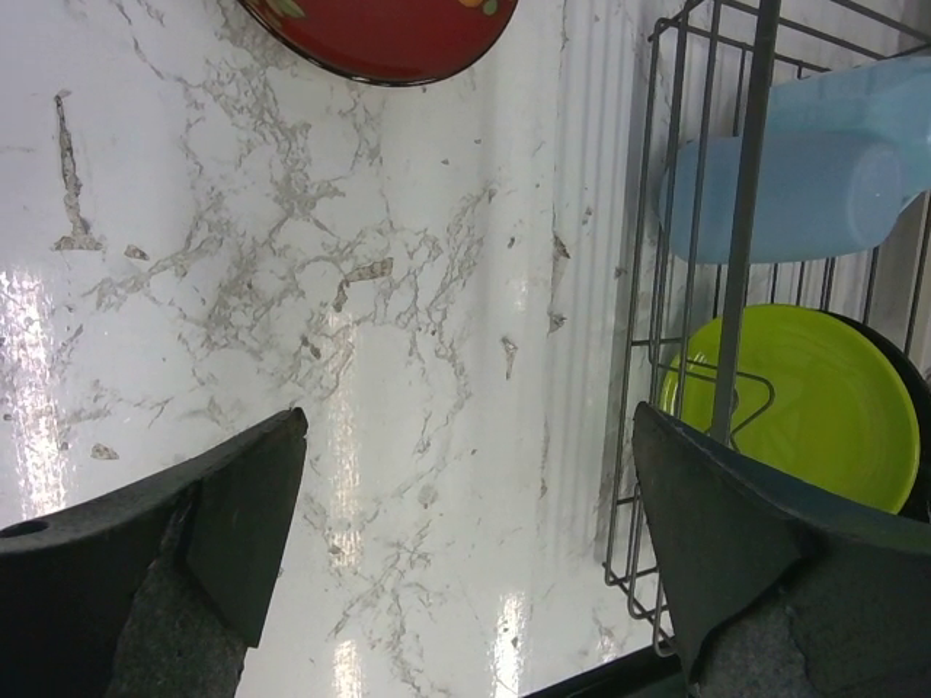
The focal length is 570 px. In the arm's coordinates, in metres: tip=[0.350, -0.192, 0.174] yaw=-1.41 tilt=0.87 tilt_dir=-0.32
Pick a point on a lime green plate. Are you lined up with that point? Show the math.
Lime green plate: pixel (838, 428)
Going straight down, the gripper lands at: (319, 350)
Error right in the image ≈ 0.255 m
Error up in the image ≈ -0.047 m
Image right, in the arm's axes = (cos(yaw), sin(yaw)) = (cos(-1.41), sin(-1.41)) = (0.160, -0.987)
Image up, in the arm's axes = (-sin(yaw), cos(yaw)) = (0.987, 0.160)
Move = error right × image right + error up × image up = 0.255 × (0.160, -0.987) + (-0.047) × (0.987, 0.160) = (-0.006, -0.259) m
Target = tip + move = (0.350, -0.192) + (-0.006, -0.259) = (0.344, -0.451) m
Distance to move = √((-0.006)² + (-0.259)²) = 0.259 m
Lined up (within 0.02 m)? 0.259 ≥ 0.02, so no
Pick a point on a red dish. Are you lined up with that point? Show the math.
Red dish: pixel (383, 42)
Going straight down, the gripper lands at: (319, 350)
Error right in the image ≈ 0.027 m
Error up in the image ≈ 0.142 m
Image right, in the arm's axes = (cos(yaw), sin(yaw)) = (cos(-1.41), sin(-1.41)) = (0.160, -0.987)
Image up, in the arm's axes = (-sin(yaw), cos(yaw)) = (0.987, 0.160)
Move = error right × image right + error up × image up = 0.027 × (0.160, -0.987) + 0.142 × (0.987, 0.160) = (0.144, -0.004) m
Target = tip + move = (0.350, -0.192) + (0.144, -0.004) = (0.494, -0.196) m
Distance to move = √(0.144² + (-0.004)²) = 0.144 m
Lined up (within 0.02 m)? 0.144 ≥ 0.02, so no
